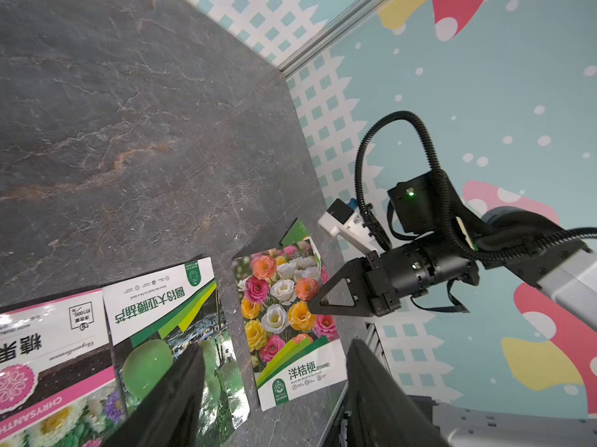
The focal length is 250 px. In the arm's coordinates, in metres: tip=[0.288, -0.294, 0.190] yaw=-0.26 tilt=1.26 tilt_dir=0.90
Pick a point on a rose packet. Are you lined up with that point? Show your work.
Rose packet: pixel (15, 384)
Spot straight below the gripper: (91, 376)
Gap right in the picture: about -0.041 m
Gap up in the picture: about -0.006 m
Picture right, in the arm's axes = (cos(yaw), sin(yaw)) = (cos(-0.26), sin(-0.26)) = (0.966, -0.257)
Picture up, in the arm's axes = (-sin(yaw), cos(yaw)) = (0.257, 0.966)
Move = gap right * picture right + gap up * picture up = -0.041 * (0.966, -0.257) + (-0.006) * (0.257, 0.966) = (-0.041, 0.005) m
Target = tip + move = (0.288, -0.294) + (-0.041, 0.005) = (0.247, -0.289) m
Length of the move = sqrt((-0.041)^2 + 0.005^2) = 0.041 m
Lined up (within 0.02 m)? 0.041 >= 0.02, so no
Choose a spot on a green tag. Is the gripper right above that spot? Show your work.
Green tag: pixel (192, 267)
Spot straight below the gripper: (91, 376)
Gap right in the picture: about 0.066 m
Gap up in the picture: about 0.102 m
Picture right, in the arm's axes = (cos(yaw), sin(yaw)) = (cos(-0.26), sin(-0.26)) = (0.966, -0.257)
Picture up, in the arm's axes = (-sin(yaw), cos(yaw)) = (0.257, 0.966)
Move = gap right * picture right + gap up * picture up = 0.066 * (0.966, -0.257) + 0.102 * (0.257, 0.966) = (0.090, 0.082) m
Target = tip + move = (0.288, -0.294) + (0.090, 0.082) = (0.378, -0.212) m
Length of the move = sqrt(0.090^2 + 0.082^2) = 0.122 m
Lined up (within 0.02 m)? 0.122 >= 0.02, so no
